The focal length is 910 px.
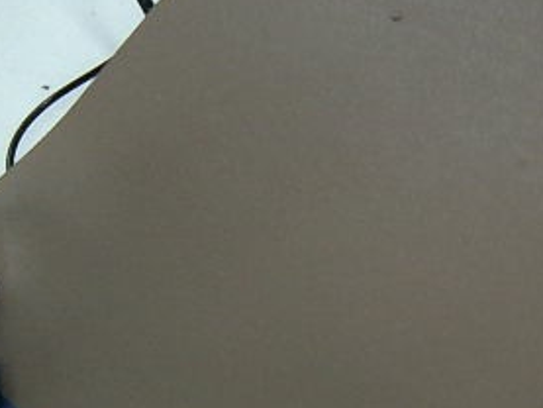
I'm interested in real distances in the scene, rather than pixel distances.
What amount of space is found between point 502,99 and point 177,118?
113 mm

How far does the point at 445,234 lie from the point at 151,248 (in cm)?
10.1

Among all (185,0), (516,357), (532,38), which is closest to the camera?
(516,357)

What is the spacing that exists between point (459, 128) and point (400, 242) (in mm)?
40

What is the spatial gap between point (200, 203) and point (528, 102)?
11.2 centimetres

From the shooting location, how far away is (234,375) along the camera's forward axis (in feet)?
0.938

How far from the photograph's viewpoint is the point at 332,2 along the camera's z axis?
31.3cm

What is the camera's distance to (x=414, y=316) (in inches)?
10.51

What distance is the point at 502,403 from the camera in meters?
0.248

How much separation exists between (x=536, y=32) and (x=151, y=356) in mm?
160

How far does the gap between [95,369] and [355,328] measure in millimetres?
92

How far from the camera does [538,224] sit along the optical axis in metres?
0.260

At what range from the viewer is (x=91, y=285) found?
1.042 feet

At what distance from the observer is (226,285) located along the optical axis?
0.297 meters

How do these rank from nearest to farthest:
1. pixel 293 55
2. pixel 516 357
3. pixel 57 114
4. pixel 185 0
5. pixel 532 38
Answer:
pixel 516 357 < pixel 532 38 < pixel 293 55 < pixel 185 0 < pixel 57 114

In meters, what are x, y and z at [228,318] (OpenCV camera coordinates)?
(-0.014, 0.037, 0.293)

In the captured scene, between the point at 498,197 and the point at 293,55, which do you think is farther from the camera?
the point at 293,55

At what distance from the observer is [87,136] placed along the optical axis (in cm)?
33.7

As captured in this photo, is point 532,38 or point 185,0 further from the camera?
point 185,0

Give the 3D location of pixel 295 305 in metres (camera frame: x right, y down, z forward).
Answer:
(0.007, 0.032, 0.285)

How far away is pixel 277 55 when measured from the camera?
0.315 metres

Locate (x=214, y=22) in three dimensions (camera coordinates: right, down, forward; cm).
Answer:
(-1.9, -6.2, 33.0)

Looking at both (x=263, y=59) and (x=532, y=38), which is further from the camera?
(x=263, y=59)
